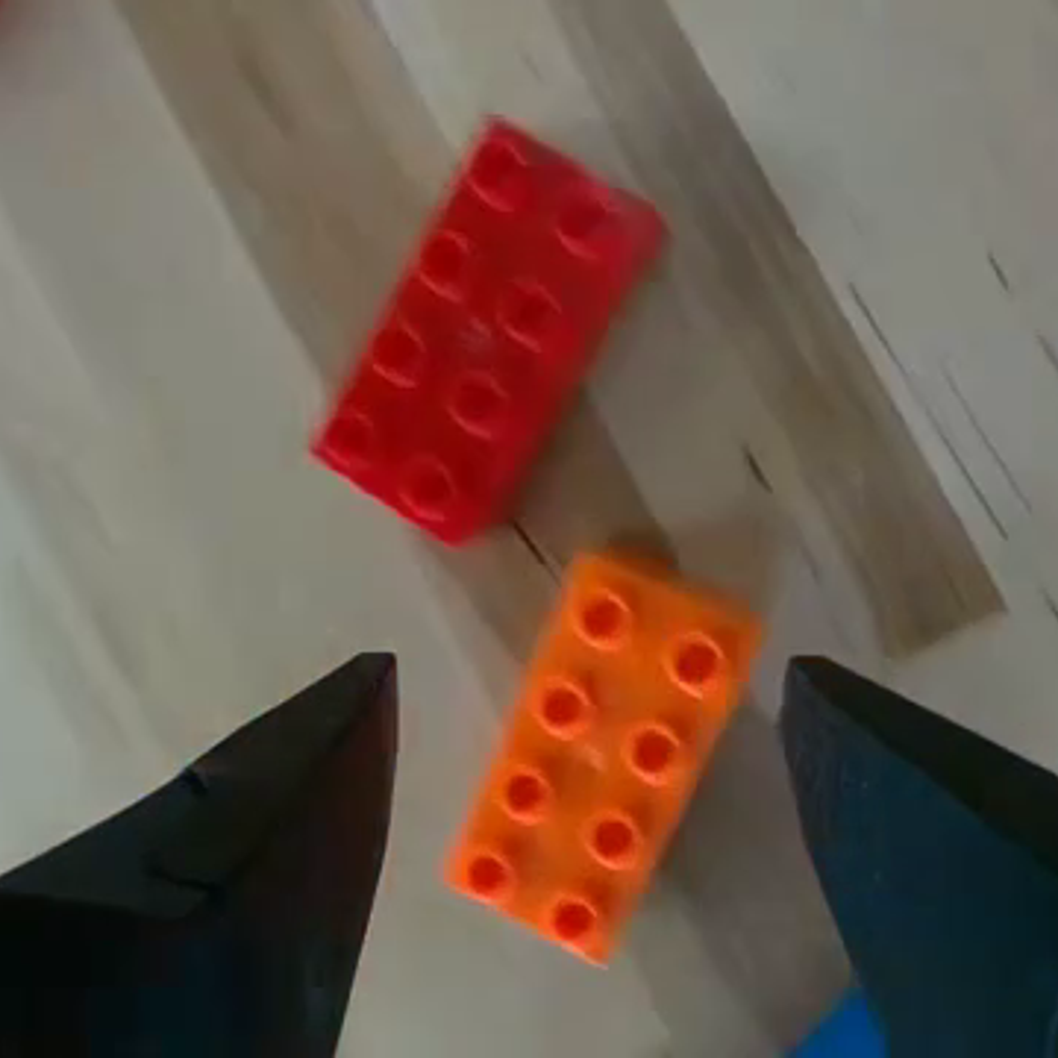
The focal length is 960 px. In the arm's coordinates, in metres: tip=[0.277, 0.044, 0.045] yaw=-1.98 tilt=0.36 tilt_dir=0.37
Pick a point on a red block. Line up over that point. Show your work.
Red block: pixel (545, 239)
Spot straight below the gripper: (659, 628)
Error right in the picture ≈ -0.018 m
Error up in the picture ≈ 0.062 m
Picture right, in the arm's axes = (cos(yaw), sin(yaw)) = (cos(-1.98), sin(-1.98)) = (-0.398, -0.917)
Picture up, in the arm's axes = (-sin(yaw), cos(yaw)) = (0.917, -0.398)
Move = error right * picture right + error up * picture up = -0.018 * (-0.398, -0.917) + 0.062 * (0.917, -0.398) = (0.064, -0.008) m
New position = tip + move = (0.277, 0.044) + (0.064, -0.008) = (0.341, 0.036) m
Distance to move = sqrt(0.064^2 + (-0.008)^2) = 0.064 m
Lined up before the move (within 0.02 m)? 0.064 >= 0.02, so no
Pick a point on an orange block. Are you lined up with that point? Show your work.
Orange block: pixel (648, 648)
Spot straight below the gripper: (659, 628)
Error right in the picture ≈ -0.002 m
Error up in the picture ≈ -0.004 m
Picture right, in the arm's axes = (cos(yaw), sin(yaw)) = (cos(-1.98), sin(-1.98)) = (-0.398, -0.917)
Picture up, in the arm's axes = (-sin(yaw), cos(yaw)) = (0.917, -0.398)
Move = error right * picture right + error up * picture up = -0.002 * (-0.398, -0.917) + (-0.004) * (0.917, -0.398) = (-0.003, 0.003) m
New position = tip + move = (0.277, 0.044) + (-0.003, 0.003) = (0.274, 0.047) m
Distance to move = sqrt((-0.003)^2 + 0.003^2) = 0.004 m
Lined up (within 0.02 m)? 0.004 < 0.02, so yes
